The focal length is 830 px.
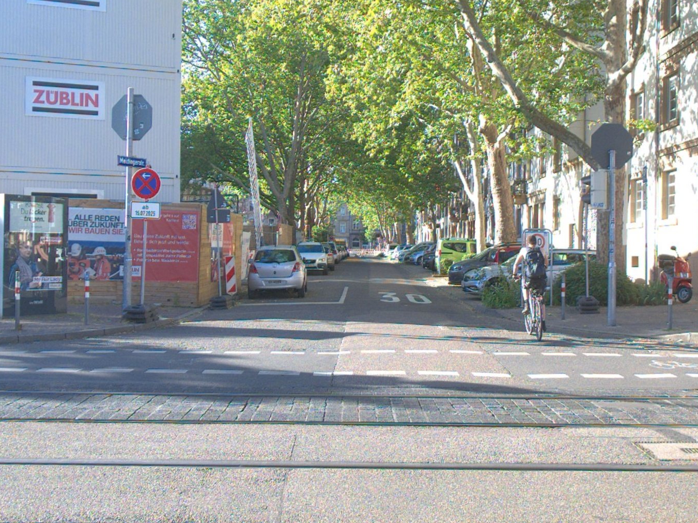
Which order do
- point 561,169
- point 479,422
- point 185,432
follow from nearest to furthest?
1. point 185,432
2. point 479,422
3. point 561,169

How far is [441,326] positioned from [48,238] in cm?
824

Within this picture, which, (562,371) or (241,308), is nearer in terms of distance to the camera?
(562,371)

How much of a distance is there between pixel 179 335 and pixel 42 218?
4449 millimetres

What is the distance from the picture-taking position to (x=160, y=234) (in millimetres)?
21219

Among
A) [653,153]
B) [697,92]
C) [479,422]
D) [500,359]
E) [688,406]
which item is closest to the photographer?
[479,422]

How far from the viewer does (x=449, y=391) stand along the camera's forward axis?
9420mm

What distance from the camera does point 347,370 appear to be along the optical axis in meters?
10.9

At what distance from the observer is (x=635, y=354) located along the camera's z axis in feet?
41.7

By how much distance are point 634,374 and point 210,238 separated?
47.1 feet

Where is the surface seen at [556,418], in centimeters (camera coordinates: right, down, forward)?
(201, 145, 803)

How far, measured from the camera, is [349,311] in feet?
64.6

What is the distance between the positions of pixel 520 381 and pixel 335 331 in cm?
583

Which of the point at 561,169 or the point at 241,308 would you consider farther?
the point at 561,169

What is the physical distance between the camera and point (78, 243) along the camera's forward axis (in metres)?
21.0

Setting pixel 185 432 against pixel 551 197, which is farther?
pixel 551 197

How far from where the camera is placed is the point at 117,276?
2115cm

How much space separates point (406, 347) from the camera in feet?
43.3

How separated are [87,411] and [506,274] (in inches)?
553

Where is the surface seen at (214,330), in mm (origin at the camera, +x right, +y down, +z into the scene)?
(-2579, 1252, 16070)

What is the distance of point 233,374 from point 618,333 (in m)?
8.65

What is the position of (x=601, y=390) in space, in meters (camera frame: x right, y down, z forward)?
(2.89, 1.41, 9.51)

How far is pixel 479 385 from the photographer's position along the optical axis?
988 centimetres
